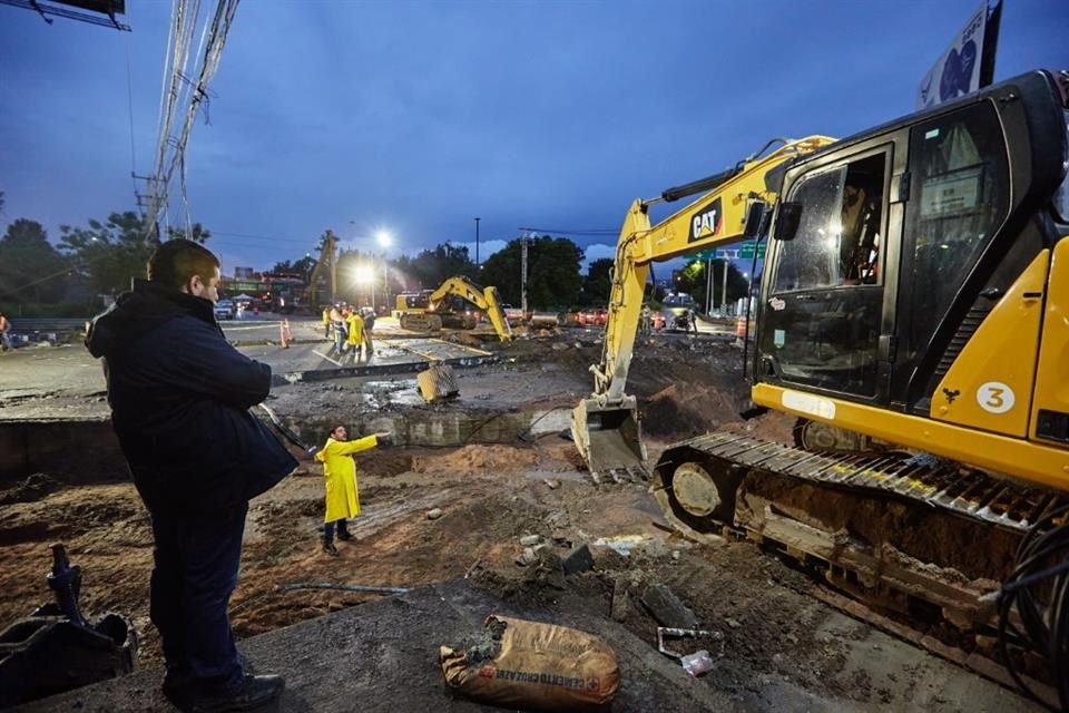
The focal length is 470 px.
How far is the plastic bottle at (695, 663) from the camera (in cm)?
282.4
